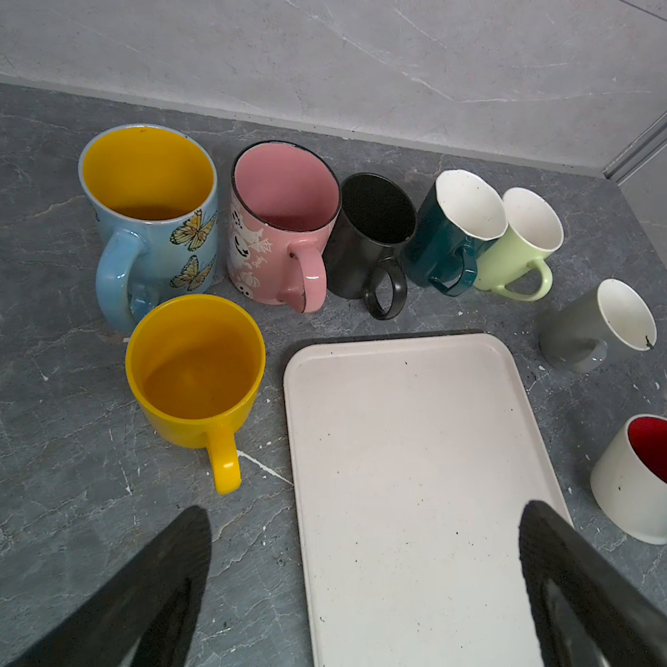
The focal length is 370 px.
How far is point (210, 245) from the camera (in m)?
0.303
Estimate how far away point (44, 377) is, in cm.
28.5
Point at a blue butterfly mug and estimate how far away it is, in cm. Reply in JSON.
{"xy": [147, 172], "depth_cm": 29.3}
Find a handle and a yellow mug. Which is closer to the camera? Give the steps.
Handle: pixel (124, 246), depth ~ 24.2 cm
Yellow mug: pixel (195, 348), depth ~ 29.9 cm
Compare the depths: 24.2 < 29.9
Closer: handle
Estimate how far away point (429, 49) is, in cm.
48.2
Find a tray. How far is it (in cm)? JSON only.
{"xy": [417, 450], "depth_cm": 36.2}
